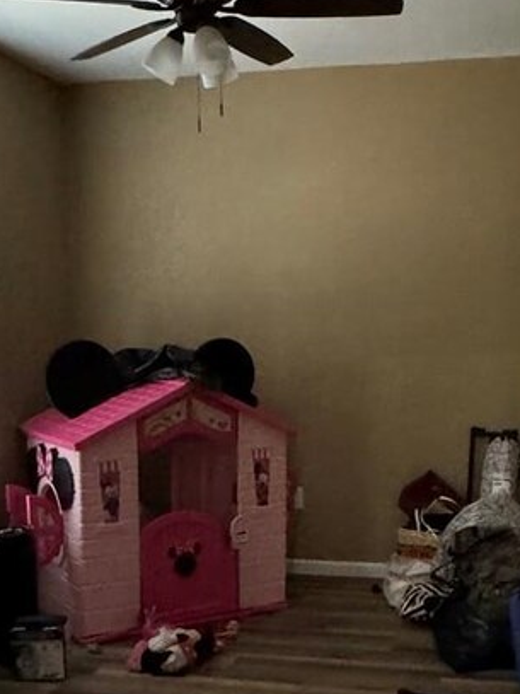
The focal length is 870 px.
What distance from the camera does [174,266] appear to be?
15.2ft

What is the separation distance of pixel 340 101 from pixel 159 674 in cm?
282

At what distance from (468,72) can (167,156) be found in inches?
59.2

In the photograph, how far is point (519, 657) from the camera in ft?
10.0

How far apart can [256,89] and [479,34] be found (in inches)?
43.7

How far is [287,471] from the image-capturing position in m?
4.30

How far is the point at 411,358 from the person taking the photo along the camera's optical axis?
438 centimetres

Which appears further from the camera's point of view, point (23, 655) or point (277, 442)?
point (277, 442)

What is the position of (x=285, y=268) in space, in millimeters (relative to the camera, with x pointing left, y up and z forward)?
(-129, 377, 4518)

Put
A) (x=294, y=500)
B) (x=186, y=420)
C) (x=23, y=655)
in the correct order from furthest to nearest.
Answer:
(x=294, y=500) > (x=186, y=420) > (x=23, y=655)

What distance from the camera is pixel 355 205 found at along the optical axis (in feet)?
14.6

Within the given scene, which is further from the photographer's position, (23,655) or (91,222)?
(91,222)

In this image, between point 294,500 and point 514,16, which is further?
point 294,500

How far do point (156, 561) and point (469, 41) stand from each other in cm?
264

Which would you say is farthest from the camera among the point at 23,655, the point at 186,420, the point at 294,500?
the point at 294,500

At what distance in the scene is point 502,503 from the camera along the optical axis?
147 inches

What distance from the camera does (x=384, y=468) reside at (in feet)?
14.5

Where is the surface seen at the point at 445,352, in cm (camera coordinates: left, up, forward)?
(-92, -4, 435)

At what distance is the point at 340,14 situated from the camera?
2.84 m

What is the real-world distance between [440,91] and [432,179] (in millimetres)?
395

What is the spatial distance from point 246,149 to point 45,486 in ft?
6.43

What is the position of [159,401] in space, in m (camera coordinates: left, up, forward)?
(0.42, -0.24, 3.68)

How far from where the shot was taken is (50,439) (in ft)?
12.3
